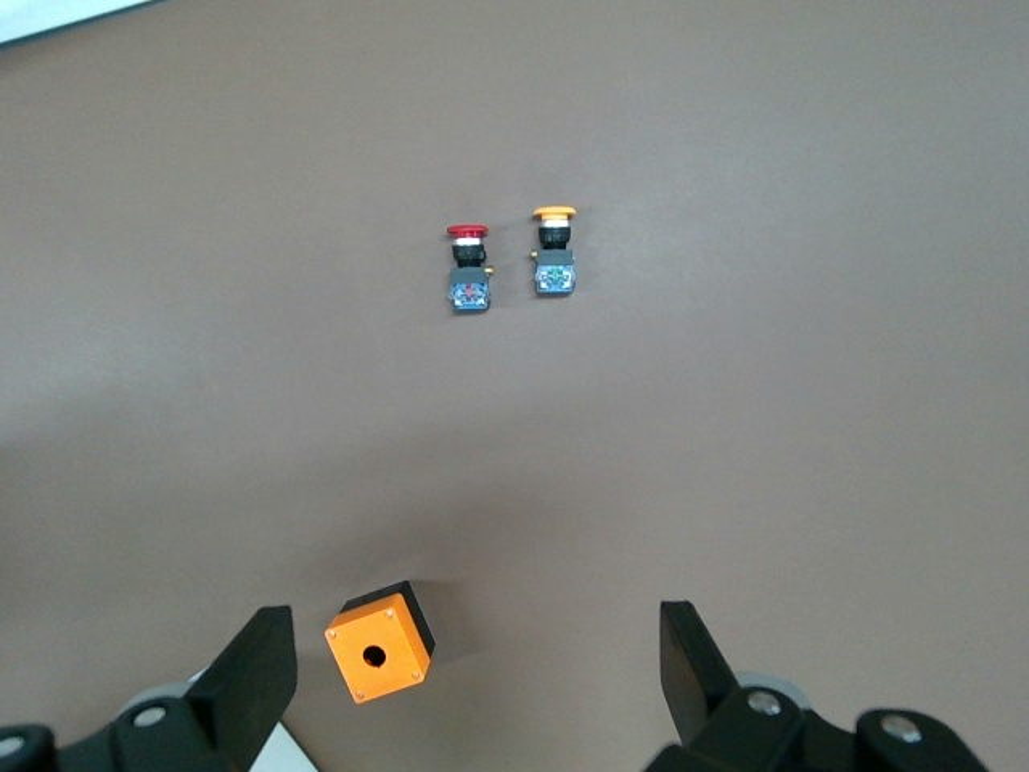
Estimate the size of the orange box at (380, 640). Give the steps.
True size ≈ 9.7 cm
Edges: (362, 595), (400, 689)
Size in the image = √((400 - 362)² + (689 - 595)²) = 101 px
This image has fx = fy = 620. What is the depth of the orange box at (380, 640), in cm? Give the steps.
Distance = focal length · true size / size in the image = 620 · 9.7 / 101 = 59.5 cm
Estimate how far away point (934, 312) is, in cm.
57.3
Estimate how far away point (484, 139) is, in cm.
57.7
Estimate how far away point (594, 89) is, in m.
0.57
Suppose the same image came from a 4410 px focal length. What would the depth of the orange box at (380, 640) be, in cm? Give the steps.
Distance = focal length · true size / size in the image = 4410 · 9.7 / 101 = 423.5 cm
